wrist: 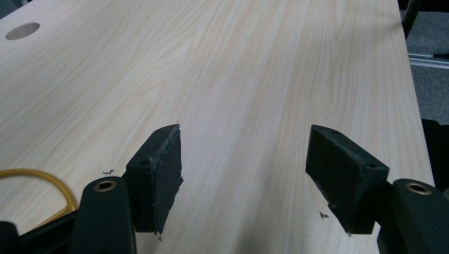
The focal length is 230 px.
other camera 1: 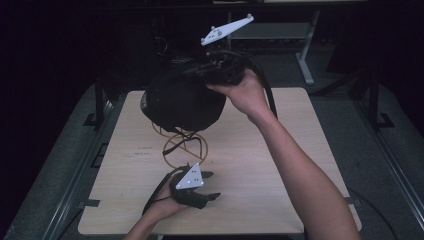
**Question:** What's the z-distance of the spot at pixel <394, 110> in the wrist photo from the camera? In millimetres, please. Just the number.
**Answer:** 187

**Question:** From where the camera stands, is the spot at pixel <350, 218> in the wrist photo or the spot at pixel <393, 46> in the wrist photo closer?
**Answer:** spot at pixel <350, 218> in the wrist photo

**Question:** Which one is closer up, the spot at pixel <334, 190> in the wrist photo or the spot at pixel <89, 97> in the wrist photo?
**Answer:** spot at pixel <334, 190> in the wrist photo

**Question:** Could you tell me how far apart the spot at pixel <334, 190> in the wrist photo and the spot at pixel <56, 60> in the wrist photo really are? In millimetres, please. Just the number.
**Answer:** 344

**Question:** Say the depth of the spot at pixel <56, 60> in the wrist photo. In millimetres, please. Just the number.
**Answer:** 290

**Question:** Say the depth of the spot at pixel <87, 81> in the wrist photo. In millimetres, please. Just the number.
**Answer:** 255

